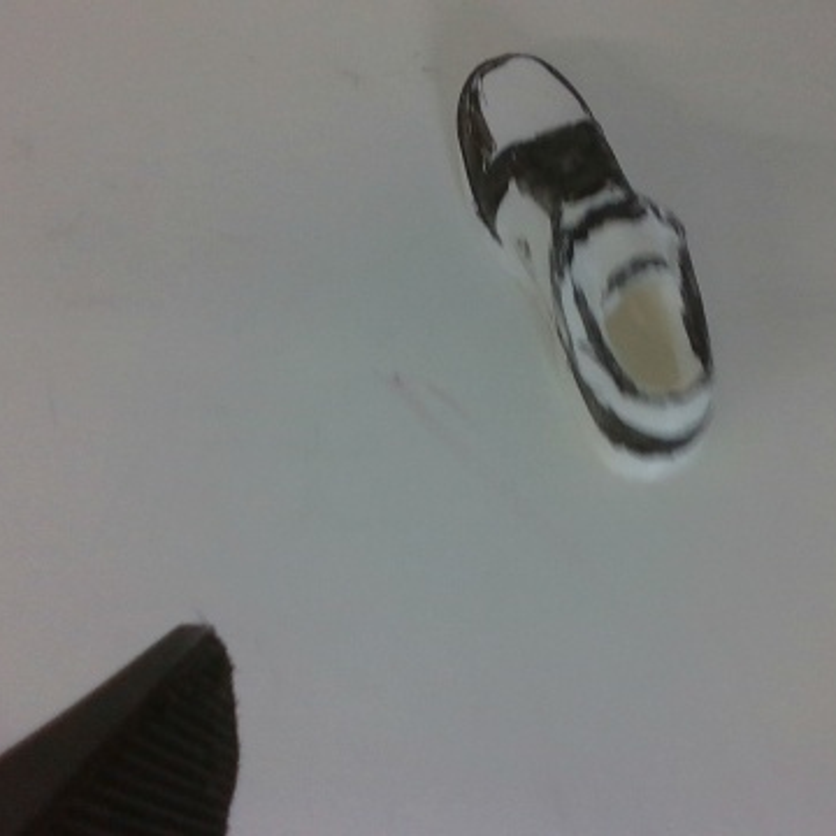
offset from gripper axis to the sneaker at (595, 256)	2.3 cm to the right / 0.2 cm up
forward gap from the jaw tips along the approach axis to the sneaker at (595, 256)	23.3 cm
